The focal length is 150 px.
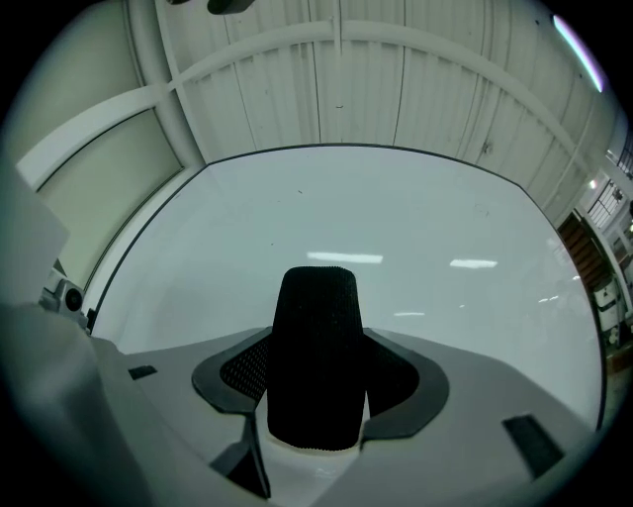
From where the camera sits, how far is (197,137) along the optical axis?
54.15 inches

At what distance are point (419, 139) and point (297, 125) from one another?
126.3 centimetres

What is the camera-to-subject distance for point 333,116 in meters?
1.100

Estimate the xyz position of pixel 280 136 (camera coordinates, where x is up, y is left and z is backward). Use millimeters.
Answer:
(1233, 396, -1328)

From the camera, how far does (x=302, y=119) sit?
1159 millimetres

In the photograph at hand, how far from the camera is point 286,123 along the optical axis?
3.972ft

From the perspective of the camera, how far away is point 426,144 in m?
1.169

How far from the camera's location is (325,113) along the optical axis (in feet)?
3.568

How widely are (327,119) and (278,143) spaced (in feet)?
1.932

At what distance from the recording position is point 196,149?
5.314 ft

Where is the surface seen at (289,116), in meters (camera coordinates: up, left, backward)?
(1.329, 0.278, -1.150)

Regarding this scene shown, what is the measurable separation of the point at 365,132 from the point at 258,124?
110.7cm

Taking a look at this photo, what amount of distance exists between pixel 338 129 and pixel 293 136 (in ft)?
1.547

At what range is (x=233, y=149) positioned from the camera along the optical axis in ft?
4.939

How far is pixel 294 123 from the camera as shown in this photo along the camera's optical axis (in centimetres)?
120.0

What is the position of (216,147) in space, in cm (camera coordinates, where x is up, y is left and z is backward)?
(137.9, 132.8, -149.2)

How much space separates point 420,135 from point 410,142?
130 millimetres

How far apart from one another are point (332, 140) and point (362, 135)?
29.7 cm
